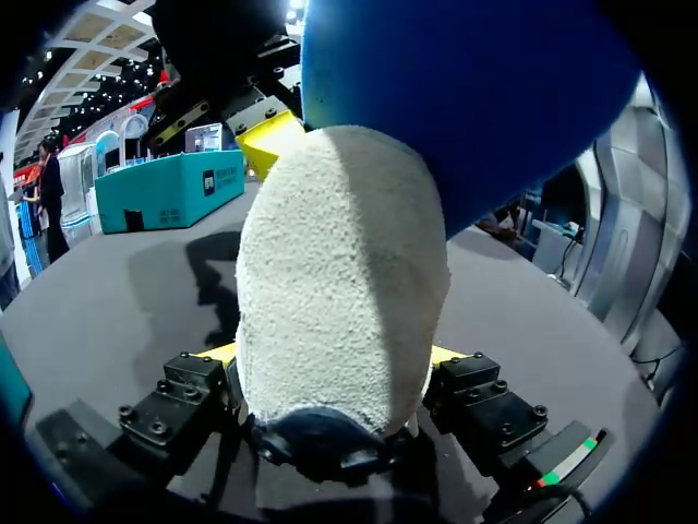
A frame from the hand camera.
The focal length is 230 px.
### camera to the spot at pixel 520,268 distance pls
286 mm

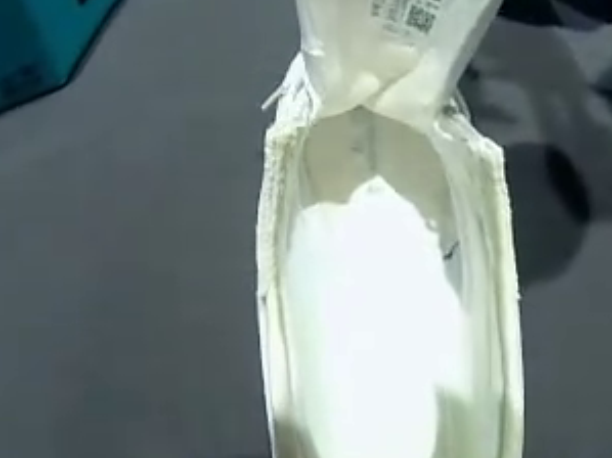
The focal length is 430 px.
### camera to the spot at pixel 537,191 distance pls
242 mm

